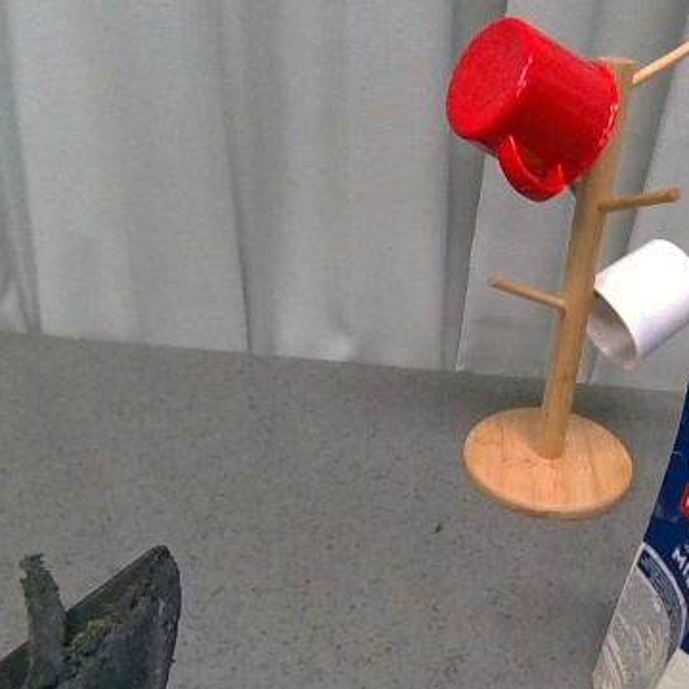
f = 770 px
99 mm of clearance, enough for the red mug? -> Yep
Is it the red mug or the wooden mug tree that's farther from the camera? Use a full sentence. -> Ranking the red mug and the wooden mug tree by depth, the farther comes out as the wooden mug tree.
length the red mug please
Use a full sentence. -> In real life, the red mug is about 93 mm long.
